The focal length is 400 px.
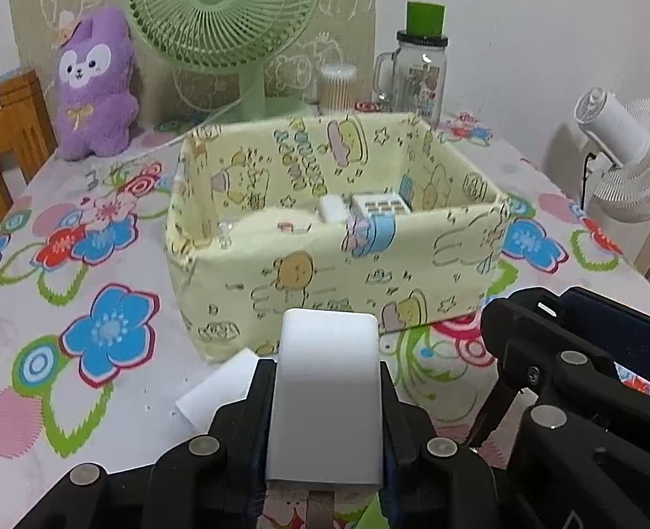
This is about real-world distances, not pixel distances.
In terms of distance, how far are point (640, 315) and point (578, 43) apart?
0.835 metres

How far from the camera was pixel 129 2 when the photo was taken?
0.323 m

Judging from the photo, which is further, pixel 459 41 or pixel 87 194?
pixel 459 41

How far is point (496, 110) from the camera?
69.8cm

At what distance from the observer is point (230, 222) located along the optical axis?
13.40 inches

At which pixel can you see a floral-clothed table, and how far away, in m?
(11, 399), 0.208 m

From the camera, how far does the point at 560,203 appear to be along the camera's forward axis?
40.7cm

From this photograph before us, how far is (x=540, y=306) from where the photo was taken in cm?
12.7

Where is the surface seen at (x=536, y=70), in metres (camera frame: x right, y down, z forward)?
(0.431, -0.394, 0.651)

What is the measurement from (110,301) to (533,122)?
0.838 m

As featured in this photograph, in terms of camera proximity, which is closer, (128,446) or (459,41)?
(128,446)

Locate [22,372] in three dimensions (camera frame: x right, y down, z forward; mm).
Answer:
(-229, 82, 227)

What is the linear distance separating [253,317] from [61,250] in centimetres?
25.8

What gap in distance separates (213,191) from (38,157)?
450 mm

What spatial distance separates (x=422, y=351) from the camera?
0.257m

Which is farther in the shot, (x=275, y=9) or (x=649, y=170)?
(x=649, y=170)

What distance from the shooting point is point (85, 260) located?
32.2 centimetres

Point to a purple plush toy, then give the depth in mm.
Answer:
(96, 83), 437 mm

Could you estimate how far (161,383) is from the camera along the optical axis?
0.232 m
